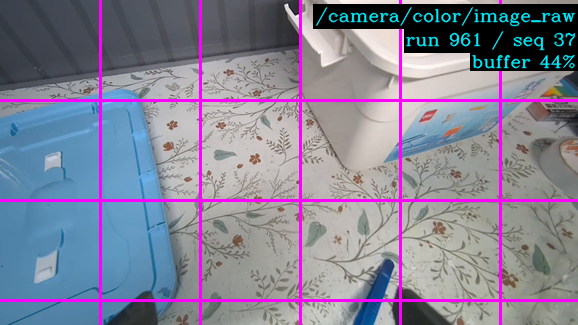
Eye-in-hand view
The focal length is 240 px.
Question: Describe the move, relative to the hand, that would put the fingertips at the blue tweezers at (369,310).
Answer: Right: 90 mm / down: 127 mm / forward: 84 mm.

